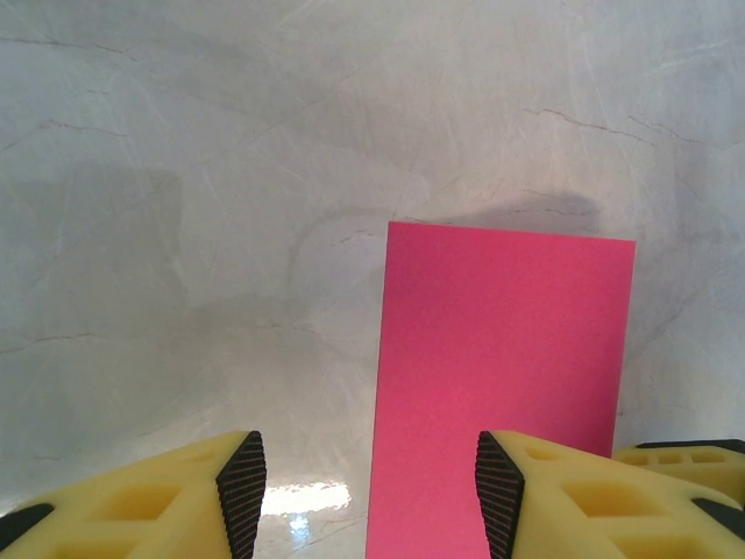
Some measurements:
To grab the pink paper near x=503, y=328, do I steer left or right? right
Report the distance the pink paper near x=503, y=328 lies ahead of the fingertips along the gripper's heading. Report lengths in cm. 5.8
